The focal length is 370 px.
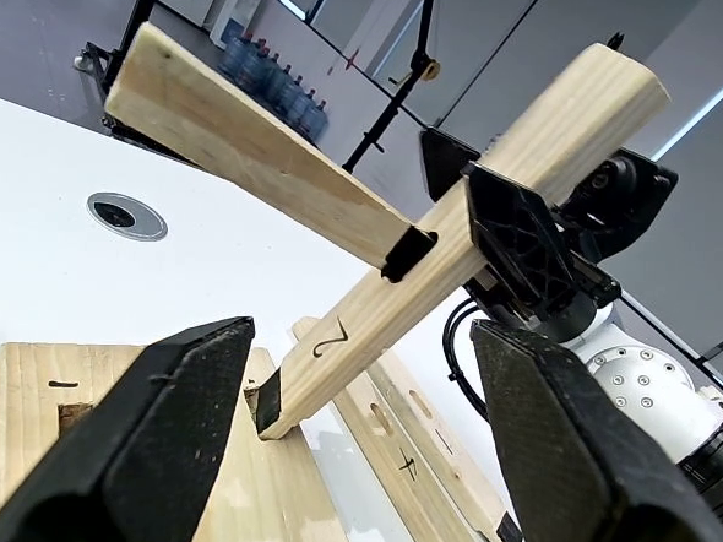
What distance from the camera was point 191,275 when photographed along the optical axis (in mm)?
310

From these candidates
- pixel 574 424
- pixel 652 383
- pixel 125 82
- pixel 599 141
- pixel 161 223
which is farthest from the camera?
pixel 161 223

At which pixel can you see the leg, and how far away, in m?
[347, 346], 0.187 m

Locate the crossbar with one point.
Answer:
(250, 162)

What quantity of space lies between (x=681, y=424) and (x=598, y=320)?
7.0 cm

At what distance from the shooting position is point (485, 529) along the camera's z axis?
0.264 m

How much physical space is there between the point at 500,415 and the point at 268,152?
111mm

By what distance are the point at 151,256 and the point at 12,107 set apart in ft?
0.613

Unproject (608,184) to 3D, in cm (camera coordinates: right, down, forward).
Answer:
(11.9, -4.1, 18.1)

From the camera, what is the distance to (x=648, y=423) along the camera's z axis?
0.679 ft

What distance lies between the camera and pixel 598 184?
0.599ft

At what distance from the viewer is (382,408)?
11.71 inches

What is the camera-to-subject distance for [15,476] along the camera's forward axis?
130 mm

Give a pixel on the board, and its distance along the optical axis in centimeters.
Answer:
[54, 419], 15.2 centimeters

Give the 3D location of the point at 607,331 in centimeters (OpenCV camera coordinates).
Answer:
(16.1, 4.0, 23.8)

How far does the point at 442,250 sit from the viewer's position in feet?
0.558

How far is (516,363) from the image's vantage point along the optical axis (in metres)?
0.073

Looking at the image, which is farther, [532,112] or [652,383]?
[652,383]

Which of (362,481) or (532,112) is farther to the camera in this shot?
(362,481)

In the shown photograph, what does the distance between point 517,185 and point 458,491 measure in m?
0.246
